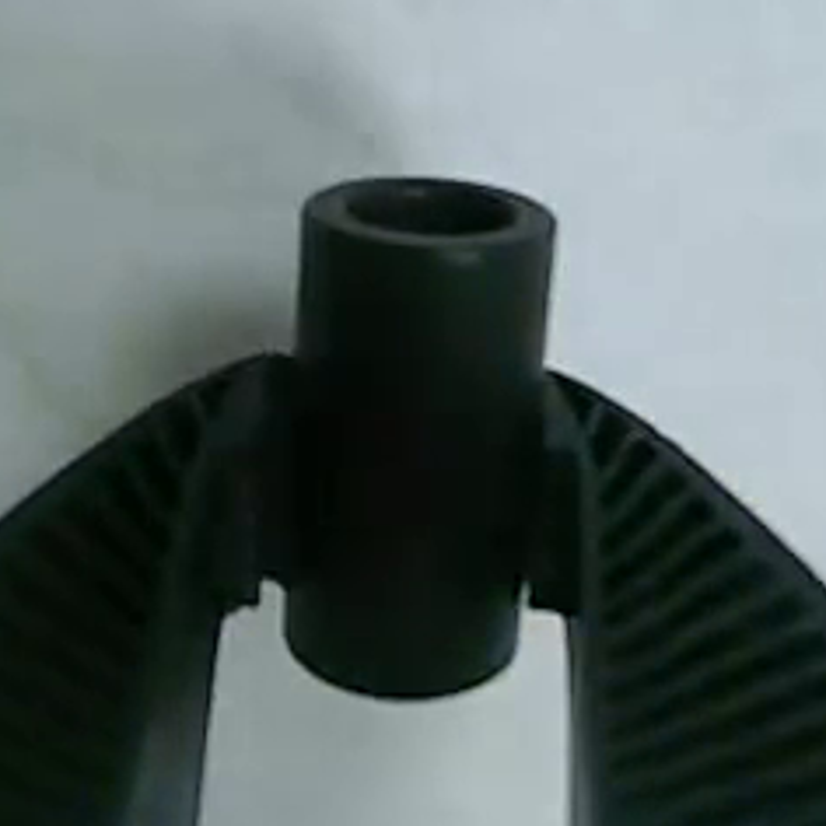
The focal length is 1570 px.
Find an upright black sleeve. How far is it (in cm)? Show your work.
Pixel: (421, 362)
Endpoints: (386, 699), (443, 181)
Apparent size = √((443 − 386)² + (699 − 181)²) = 521 px
Physical size ≈ 4.2 cm
Distance = focal length × physical size ÷ apparent size = 1570 × 4.2 ÷ 521 = 12.7 cm
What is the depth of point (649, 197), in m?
0.14
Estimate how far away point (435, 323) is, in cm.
11.8
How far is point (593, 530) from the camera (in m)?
0.11
